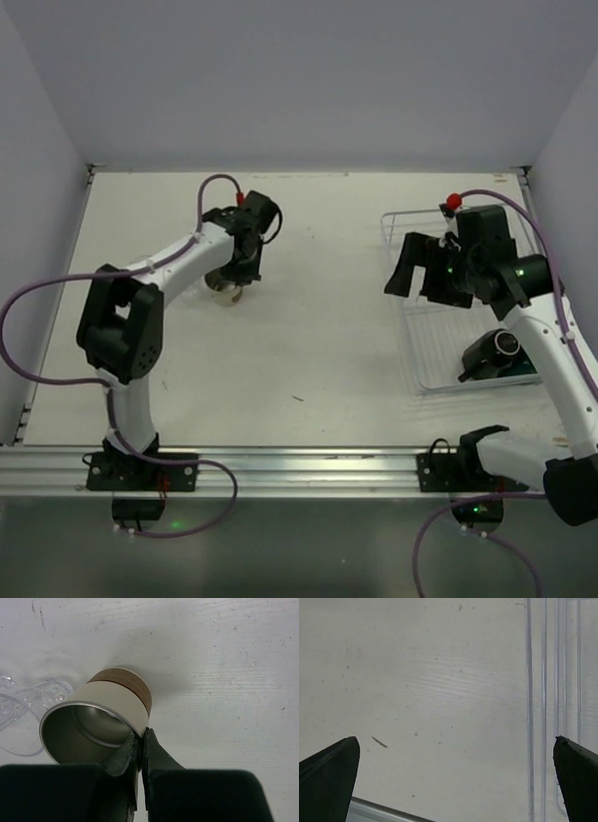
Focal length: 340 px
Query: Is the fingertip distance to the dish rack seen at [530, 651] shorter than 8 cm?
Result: No.
